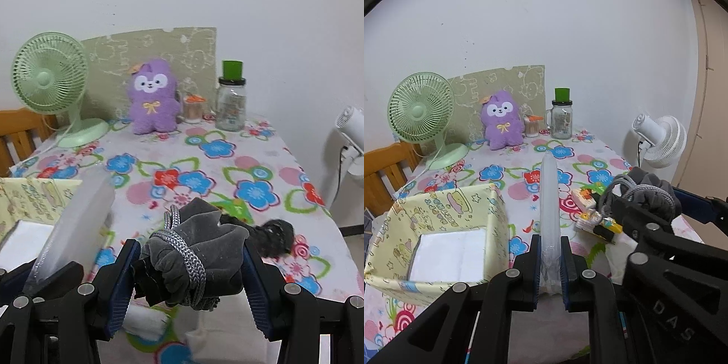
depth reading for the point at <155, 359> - 178 mm
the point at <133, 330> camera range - 198 mm
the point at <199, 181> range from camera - 417 mm
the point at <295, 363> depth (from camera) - 40 mm
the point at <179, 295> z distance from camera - 91 mm
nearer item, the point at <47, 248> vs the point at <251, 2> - The point at <47, 248>
